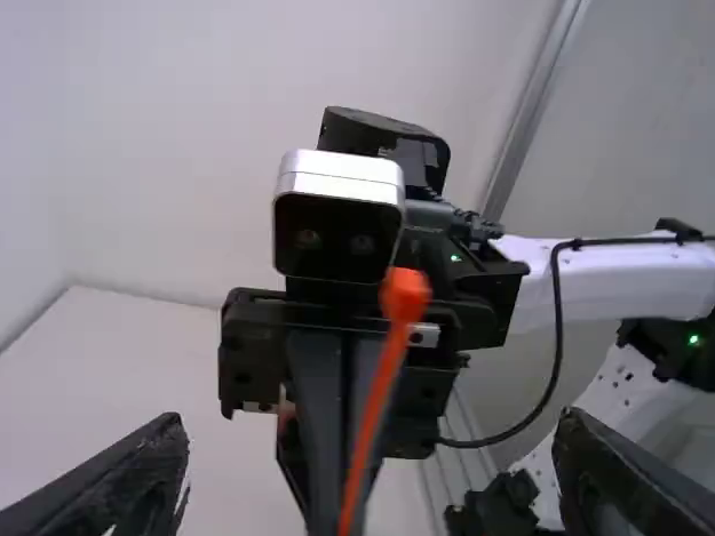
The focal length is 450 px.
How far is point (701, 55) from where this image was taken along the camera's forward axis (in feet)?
2.52

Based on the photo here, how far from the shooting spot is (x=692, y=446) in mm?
1315

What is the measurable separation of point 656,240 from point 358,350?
1.034ft

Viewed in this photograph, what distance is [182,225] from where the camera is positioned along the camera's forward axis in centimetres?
88.2

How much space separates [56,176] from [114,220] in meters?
0.12

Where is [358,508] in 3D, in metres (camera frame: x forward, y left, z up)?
(0.125, 0.000, -0.068)

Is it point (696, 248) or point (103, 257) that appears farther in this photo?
point (103, 257)

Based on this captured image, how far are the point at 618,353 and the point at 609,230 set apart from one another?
23.89 inches

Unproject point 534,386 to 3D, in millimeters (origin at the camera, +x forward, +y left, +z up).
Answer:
(1075, -434, -291)

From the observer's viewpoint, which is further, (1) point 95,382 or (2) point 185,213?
(2) point 185,213

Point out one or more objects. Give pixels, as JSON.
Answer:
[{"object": "tie", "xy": [388, 349]}]

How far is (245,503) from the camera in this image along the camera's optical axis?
58.4 centimetres

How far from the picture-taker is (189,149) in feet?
2.67

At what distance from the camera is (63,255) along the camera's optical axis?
88.7 centimetres

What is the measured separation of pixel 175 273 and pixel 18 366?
1.017 ft

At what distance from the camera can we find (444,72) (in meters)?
0.78

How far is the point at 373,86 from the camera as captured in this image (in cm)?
78.4

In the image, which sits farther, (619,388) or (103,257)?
(103,257)
